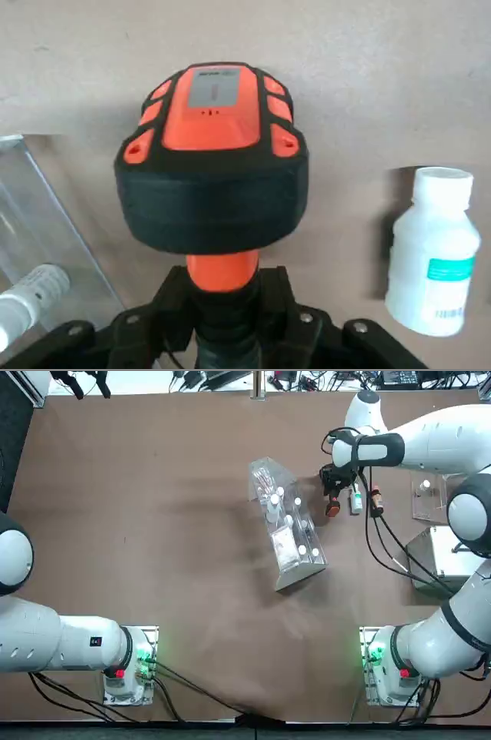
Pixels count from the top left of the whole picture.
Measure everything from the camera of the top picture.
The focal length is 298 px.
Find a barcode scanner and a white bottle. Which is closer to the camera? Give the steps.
Barcode scanner: pixel (223, 154), depth ≈ 8.0 cm
White bottle: pixel (433, 254), depth ≈ 16.9 cm
Compare the depths: 8.0 < 16.9
Answer: barcode scanner
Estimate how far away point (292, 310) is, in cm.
10.6
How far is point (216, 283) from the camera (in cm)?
10.8
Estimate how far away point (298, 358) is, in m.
0.082
